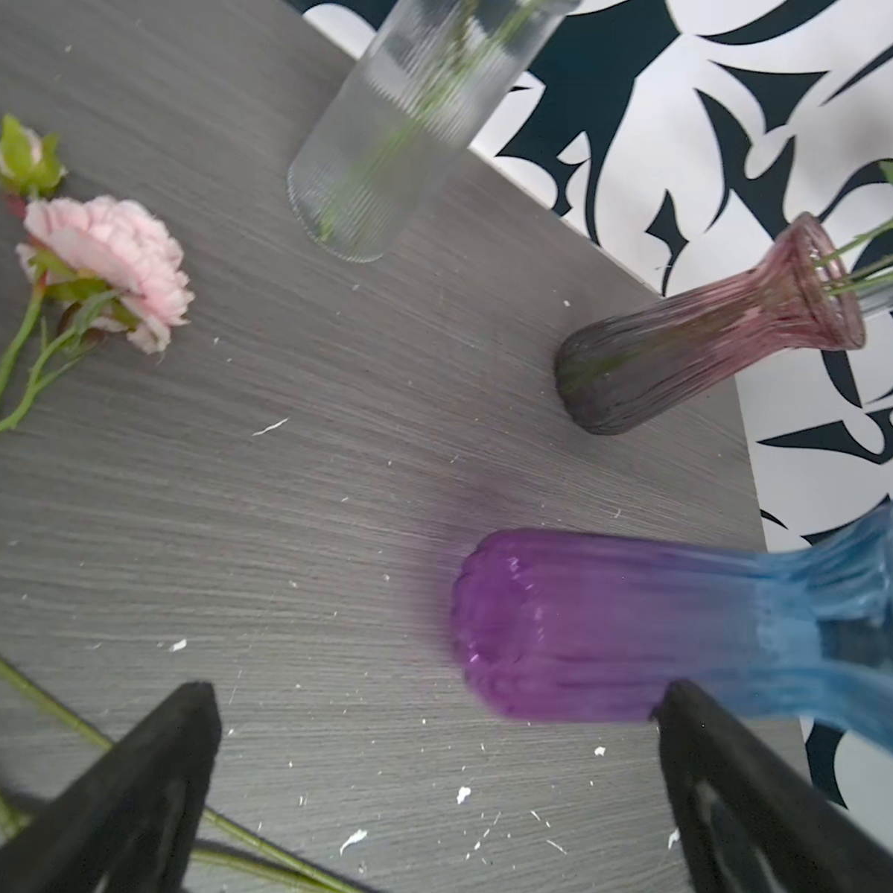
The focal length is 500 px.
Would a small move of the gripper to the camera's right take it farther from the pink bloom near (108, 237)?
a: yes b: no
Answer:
a
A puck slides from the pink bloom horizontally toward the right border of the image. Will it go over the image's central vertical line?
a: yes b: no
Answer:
a
